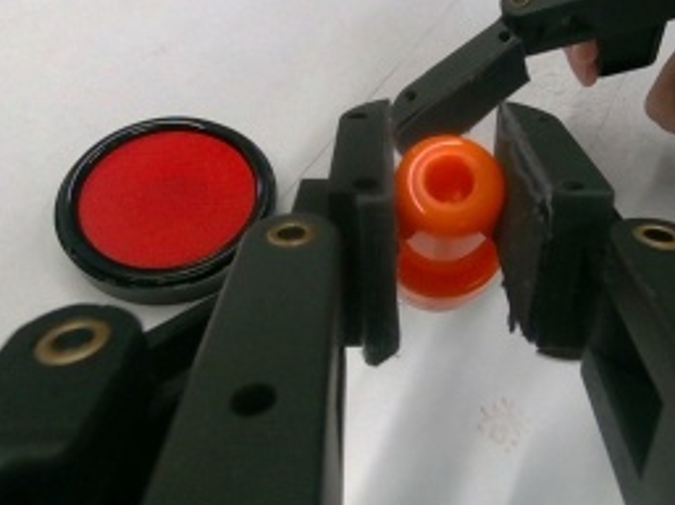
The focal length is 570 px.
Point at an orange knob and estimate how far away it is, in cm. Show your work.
Pixel: (447, 172)
Endpoints: (450, 138), (450, 309)
Apparent size = 309 - 138 = 171 px
Physical size ≈ 3.5 cm
Distance from the camera = focal length × physical size / apparent size = 570 × 3.5 / 171 = 11.7 cm
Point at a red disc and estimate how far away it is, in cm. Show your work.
Pixel: (169, 188)
Endpoints: (80, 199), (256, 199)
Apparent size = 256 - 80 = 176 px
Physical size ≈ 5.5 cm
Distance from the camera = focal length × physical size / apparent size = 570 × 5.5 / 176 = 17.8 cm
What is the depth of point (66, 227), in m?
0.174
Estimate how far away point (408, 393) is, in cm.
17.3
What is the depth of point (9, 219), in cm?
18.6
